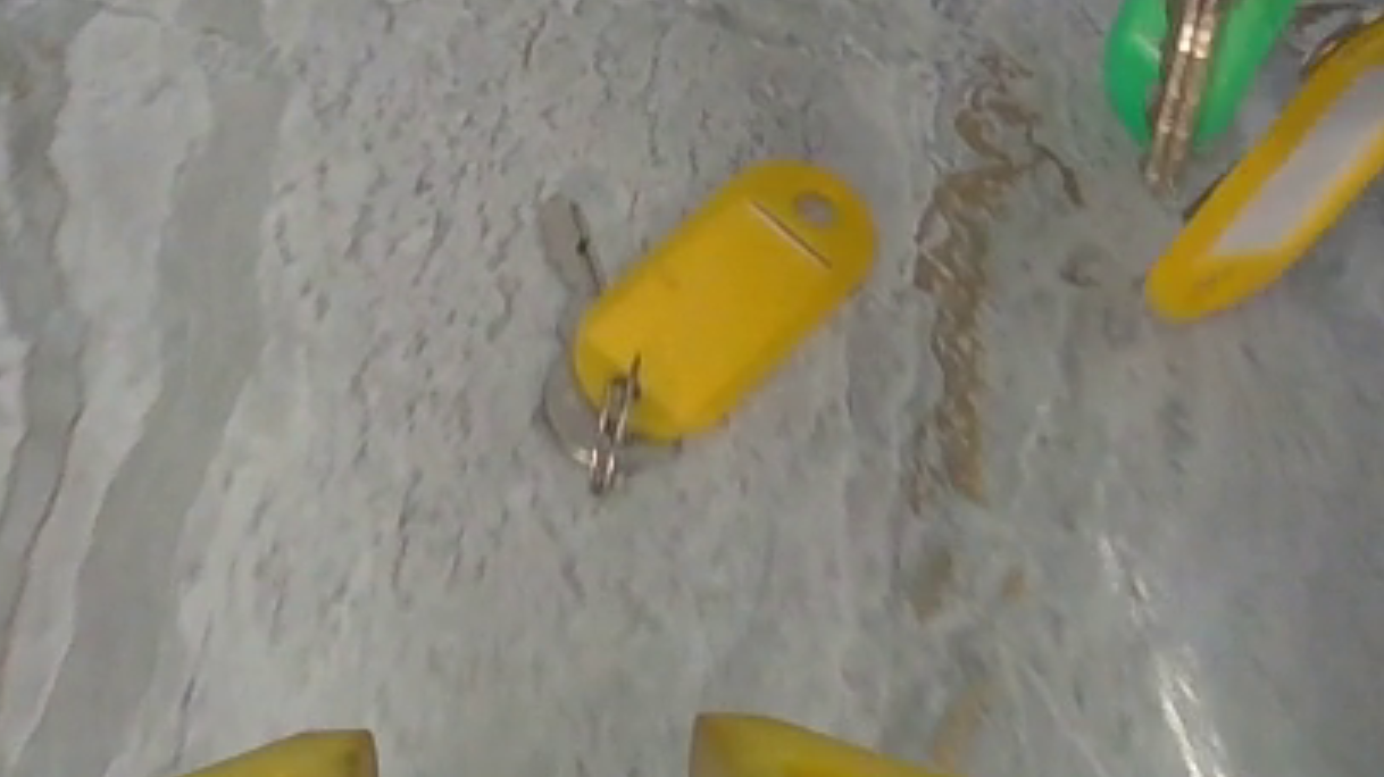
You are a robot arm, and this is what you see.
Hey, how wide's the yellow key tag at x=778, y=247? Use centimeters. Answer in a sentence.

The real width of the yellow key tag at x=778, y=247 is roughly 2.1 cm.

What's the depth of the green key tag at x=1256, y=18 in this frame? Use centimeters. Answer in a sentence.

In this image, the depth of the green key tag at x=1256, y=18 is roughly 16.4 cm.

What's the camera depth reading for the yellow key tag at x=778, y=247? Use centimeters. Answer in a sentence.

From the lens, the yellow key tag at x=778, y=247 is about 17.7 cm away.

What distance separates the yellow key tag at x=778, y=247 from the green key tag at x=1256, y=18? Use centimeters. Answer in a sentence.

The actual distance between the yellow key tag at x=778, y=247 and the green key tag at x=1256, y=18 is close to 6.5 cm.

